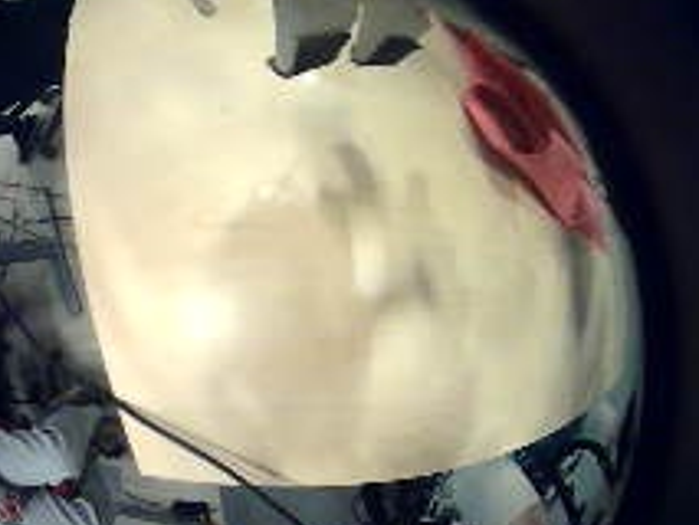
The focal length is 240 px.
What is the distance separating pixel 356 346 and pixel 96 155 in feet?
0.818

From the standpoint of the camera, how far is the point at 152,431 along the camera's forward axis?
128mm

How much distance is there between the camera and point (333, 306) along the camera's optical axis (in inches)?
6.91

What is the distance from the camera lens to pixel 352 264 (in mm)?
180

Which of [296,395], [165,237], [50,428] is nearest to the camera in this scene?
[165,237]

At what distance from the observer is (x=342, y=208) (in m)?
0.179

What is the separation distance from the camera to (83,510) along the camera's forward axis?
163 mm

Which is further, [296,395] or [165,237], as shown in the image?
[296,395]

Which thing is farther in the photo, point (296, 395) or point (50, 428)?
point (50, 428)

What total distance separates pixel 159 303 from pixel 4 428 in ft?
3.213

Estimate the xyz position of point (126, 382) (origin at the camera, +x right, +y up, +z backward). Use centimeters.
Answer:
(-17.4, -9.1, -12.5)

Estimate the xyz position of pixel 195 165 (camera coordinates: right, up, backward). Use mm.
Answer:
(-93, 75, -152)

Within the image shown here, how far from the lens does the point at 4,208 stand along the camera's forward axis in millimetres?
479

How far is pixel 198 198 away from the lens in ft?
0.497

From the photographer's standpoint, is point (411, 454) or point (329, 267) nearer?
point (329, 267)

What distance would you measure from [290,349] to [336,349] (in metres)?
0.033

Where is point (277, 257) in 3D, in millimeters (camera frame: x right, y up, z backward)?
(-46, 4, -165)

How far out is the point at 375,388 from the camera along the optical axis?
0.186m

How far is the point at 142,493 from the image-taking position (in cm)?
63.5

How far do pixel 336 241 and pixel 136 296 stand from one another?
5.91 inches

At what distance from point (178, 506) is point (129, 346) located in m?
1.548

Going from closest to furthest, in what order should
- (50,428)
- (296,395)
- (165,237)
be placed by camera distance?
(165,237)
(296,395)
(50,428)
